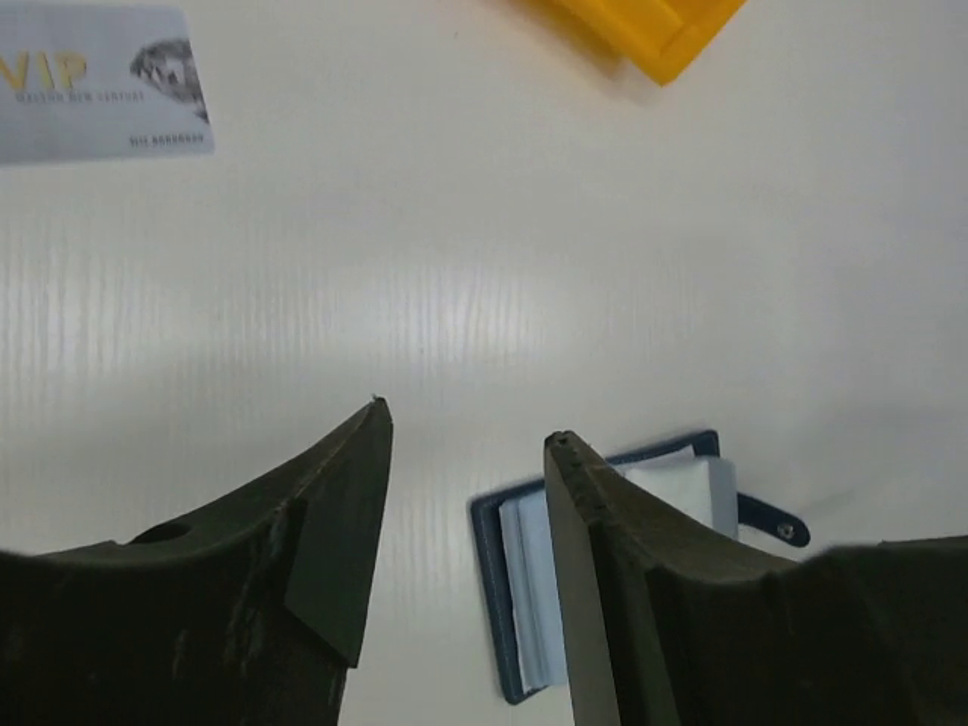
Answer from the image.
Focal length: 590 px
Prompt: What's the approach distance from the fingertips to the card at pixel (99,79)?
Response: 13.2 cm ahead.

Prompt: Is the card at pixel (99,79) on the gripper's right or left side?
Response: Should be left.

